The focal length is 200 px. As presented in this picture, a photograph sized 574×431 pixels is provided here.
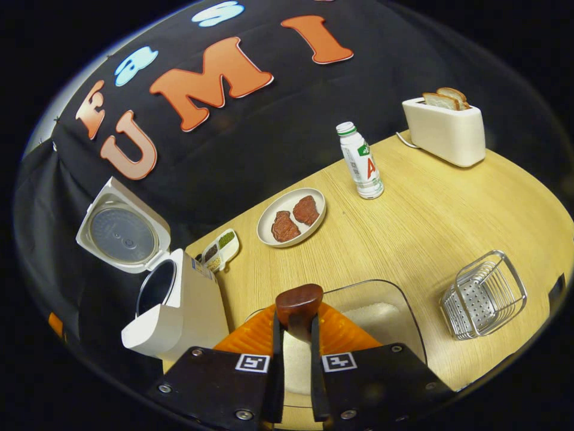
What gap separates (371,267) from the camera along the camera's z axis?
29.1cm

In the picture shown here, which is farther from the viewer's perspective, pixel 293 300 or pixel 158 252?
pixel 158 252

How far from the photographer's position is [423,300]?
0.195 meters

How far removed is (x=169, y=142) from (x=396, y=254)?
763mm

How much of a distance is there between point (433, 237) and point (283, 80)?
0.621 m

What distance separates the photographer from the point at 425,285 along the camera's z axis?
20.9 cm

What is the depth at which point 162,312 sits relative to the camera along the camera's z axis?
7.76 inches

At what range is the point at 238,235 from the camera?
610 millimetres

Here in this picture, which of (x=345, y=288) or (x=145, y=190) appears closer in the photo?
(x=345, y=288)

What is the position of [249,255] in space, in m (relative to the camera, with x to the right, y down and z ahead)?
(-0.101, 0.123, 0.497)

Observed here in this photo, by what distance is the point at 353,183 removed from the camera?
0.490 metres

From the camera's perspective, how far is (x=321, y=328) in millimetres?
98

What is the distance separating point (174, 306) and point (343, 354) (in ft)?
0.906

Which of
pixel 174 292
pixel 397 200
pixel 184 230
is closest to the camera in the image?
pixel 174 292

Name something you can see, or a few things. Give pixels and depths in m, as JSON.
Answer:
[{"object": "open white rice cooker", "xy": [173, 304], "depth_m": 0.246}, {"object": "brown wooden spoon", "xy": [298, 301], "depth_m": 0.107}]

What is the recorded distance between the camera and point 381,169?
46.8cm

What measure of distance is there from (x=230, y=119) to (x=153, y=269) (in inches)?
22.36

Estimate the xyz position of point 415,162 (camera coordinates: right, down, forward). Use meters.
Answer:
(0.340, -0.164, 0.409)
